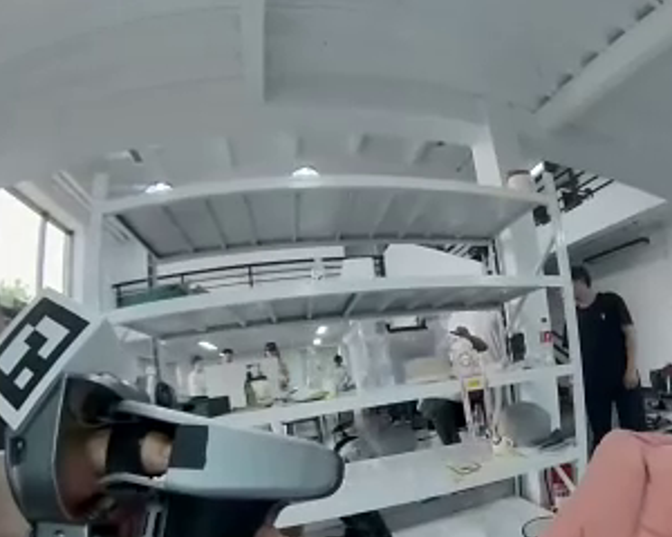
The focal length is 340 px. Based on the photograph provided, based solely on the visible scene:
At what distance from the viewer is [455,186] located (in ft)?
4.82

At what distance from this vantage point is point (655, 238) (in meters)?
3.63

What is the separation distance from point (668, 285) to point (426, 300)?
434.7 cm

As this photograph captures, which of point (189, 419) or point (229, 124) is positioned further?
point (229, 124)

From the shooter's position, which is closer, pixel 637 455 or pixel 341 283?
pixel 637 455

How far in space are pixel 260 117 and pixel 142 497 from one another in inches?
89.19

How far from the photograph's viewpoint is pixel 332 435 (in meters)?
2.12

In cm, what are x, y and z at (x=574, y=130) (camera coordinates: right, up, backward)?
(182.4, 127.3, -242.7)

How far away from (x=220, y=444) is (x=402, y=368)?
1321mm

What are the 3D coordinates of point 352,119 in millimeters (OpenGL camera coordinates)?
(77, 926, -2191)

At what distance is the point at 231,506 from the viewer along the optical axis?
14.0 cm

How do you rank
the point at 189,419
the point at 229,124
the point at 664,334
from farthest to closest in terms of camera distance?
1. the point at 664,334
2. the point at 229,124
3. the point at 189,419

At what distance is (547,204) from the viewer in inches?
59.33

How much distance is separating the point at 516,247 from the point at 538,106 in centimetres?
126.7

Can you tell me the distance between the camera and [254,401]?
1338mm

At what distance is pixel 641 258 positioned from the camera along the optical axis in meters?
3.80

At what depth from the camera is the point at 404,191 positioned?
1.46m

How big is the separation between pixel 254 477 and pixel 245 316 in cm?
147.3

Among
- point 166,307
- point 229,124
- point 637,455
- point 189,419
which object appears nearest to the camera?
point 189,419

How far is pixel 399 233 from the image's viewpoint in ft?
6.28

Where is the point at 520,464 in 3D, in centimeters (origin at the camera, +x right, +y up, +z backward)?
(78.1, -81.1, -112.7)

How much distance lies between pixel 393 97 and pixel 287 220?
1.14 metres

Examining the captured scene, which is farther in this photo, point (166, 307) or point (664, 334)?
point (664, 334)
